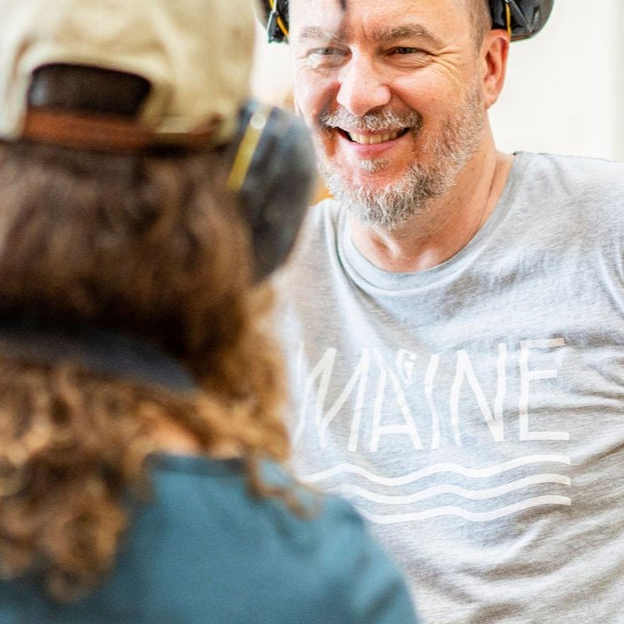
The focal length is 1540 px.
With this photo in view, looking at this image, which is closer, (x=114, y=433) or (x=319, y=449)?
(x=114, y=433)

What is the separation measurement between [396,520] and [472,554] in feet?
0.28

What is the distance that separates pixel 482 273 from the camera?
166 centimetres

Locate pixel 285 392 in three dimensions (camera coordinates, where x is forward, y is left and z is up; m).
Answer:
(1.02, 0.02, -0.05)

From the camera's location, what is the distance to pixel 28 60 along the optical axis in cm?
87

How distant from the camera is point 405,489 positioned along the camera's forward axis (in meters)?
1.60

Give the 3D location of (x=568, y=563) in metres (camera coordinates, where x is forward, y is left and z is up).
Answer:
(1.56, -0.25, -0.25)

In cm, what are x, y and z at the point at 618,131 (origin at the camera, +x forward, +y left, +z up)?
(561, -111, 66)

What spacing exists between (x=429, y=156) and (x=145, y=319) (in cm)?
83

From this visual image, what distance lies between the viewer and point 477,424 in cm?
160

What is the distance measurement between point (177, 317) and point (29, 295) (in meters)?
0.09

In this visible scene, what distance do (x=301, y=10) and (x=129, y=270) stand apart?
92cm

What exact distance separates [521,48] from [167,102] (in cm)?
495

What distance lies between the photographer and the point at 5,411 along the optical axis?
87 centimetres

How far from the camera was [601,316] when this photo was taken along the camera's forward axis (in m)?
1.60

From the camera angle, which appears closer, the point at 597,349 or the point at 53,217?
the point at 53,217

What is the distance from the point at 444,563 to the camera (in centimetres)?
156

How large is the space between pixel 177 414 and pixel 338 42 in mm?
877

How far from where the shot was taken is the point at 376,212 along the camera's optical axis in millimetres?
1677

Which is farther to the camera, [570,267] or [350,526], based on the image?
[570,267]

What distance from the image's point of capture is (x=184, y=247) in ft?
2.94
